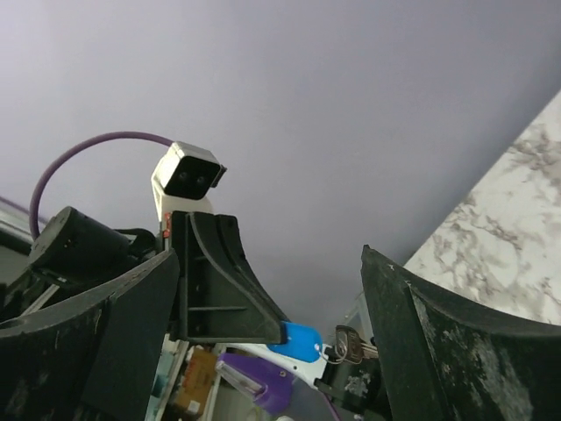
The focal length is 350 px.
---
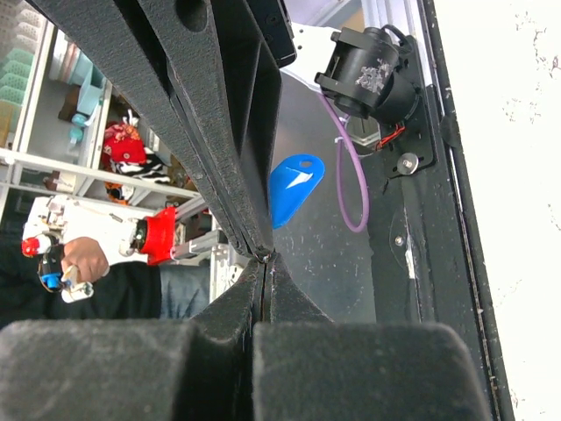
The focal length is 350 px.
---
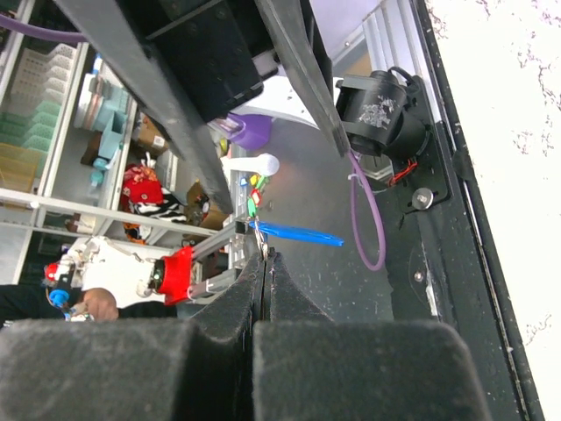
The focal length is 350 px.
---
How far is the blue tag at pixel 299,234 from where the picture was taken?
approx. 14.3cm

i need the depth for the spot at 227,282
approx. 80.6cm

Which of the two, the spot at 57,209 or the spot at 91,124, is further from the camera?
the spot at 91,124

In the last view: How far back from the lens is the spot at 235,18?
approx. 16.0cm

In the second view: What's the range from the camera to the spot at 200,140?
approx. 10.7cm

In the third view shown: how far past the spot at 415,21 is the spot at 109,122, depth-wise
approx. 150.9cm

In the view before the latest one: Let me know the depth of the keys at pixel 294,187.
approx. 13.2cm

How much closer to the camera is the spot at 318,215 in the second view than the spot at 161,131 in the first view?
9.3cm

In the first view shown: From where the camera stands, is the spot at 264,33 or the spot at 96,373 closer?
the spot at 96,373

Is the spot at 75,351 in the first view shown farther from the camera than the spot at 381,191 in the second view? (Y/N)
N

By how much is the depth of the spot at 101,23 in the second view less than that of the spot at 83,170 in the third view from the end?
61.8cm

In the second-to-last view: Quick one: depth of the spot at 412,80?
approx. 46.5cm

